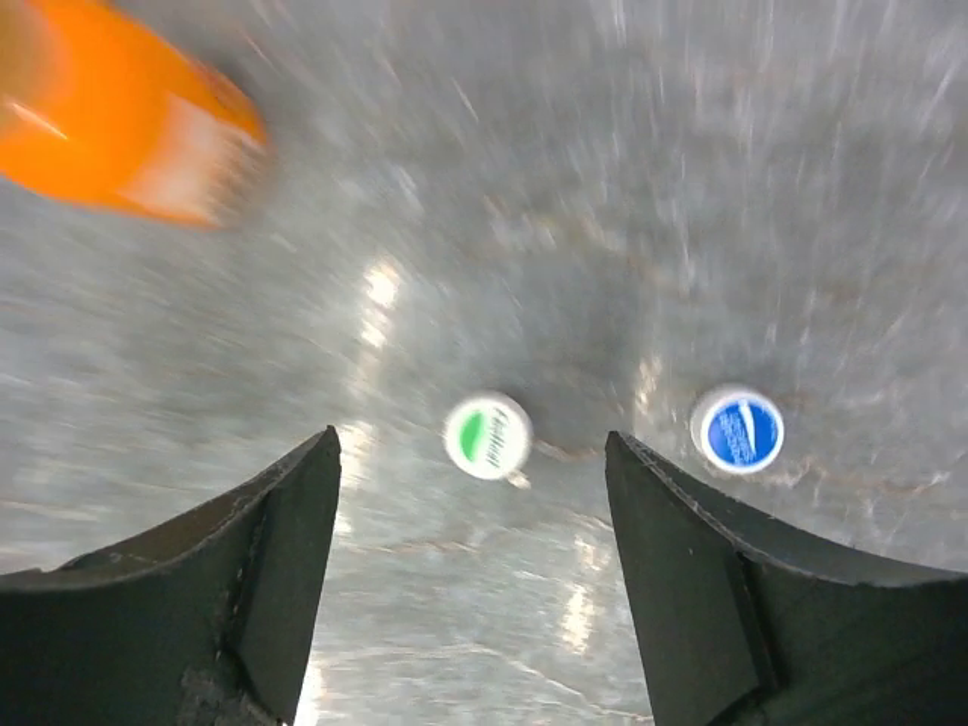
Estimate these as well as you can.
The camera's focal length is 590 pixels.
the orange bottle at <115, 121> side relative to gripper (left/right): Left
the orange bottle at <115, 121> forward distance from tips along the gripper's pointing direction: 0.08m
